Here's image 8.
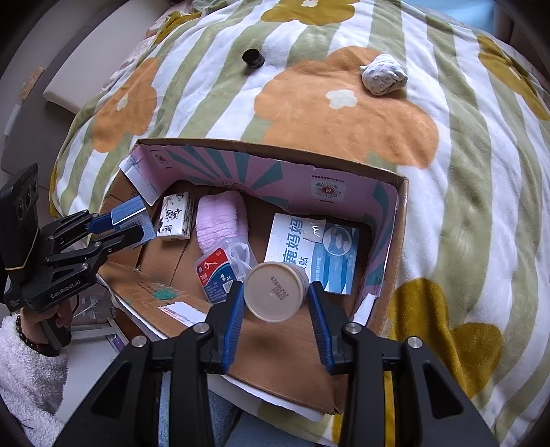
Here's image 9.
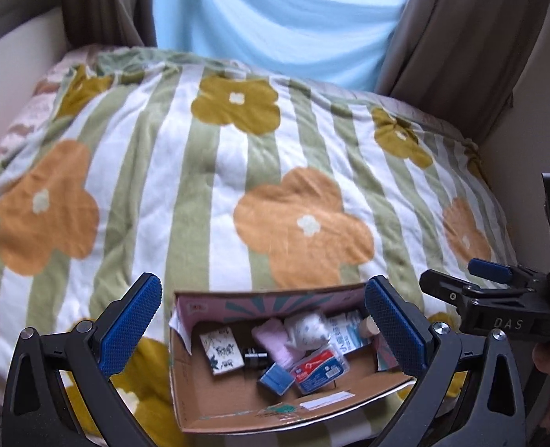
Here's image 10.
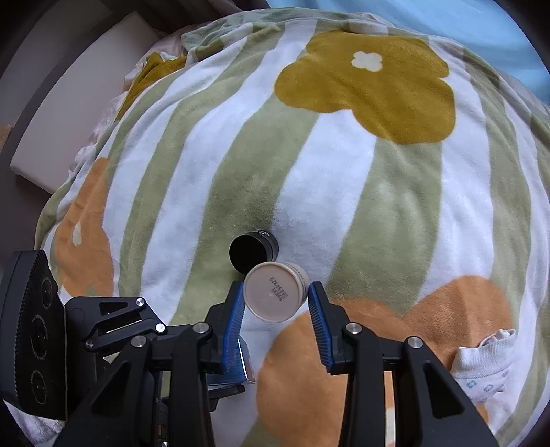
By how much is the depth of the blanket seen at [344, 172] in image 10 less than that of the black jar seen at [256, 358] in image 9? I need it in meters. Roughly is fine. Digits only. 0.13
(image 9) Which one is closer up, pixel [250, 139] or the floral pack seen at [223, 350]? floral pack seen at [223, 350]
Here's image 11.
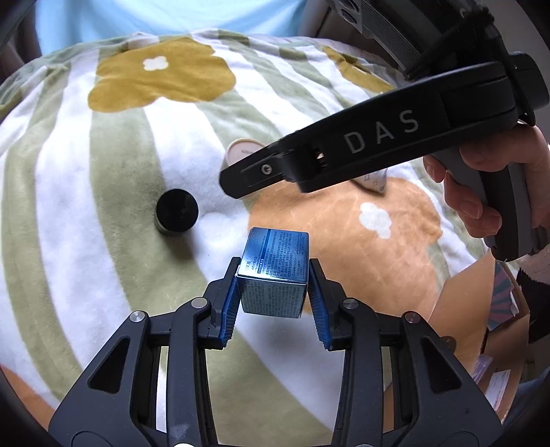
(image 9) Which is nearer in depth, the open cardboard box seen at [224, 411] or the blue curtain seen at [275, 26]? open cardboard box
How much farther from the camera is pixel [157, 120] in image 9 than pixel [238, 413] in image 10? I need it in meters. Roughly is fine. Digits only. 0.32
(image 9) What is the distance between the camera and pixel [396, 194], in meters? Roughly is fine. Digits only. 0.56
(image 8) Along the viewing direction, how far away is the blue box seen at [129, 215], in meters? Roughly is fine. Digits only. 0.17
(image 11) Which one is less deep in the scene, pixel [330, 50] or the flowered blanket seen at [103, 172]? flowered blanket seen at [103, 172]
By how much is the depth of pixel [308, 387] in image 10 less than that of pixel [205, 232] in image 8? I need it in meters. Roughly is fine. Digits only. 0.08
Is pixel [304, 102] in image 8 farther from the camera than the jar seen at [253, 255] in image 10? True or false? true
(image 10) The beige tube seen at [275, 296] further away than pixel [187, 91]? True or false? false
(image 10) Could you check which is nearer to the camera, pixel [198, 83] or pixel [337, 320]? pixel [337, 320]
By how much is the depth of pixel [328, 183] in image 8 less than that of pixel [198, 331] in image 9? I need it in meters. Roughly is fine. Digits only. 0.16
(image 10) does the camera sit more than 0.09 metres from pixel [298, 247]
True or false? true
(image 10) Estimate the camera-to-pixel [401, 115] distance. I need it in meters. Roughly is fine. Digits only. 0.17
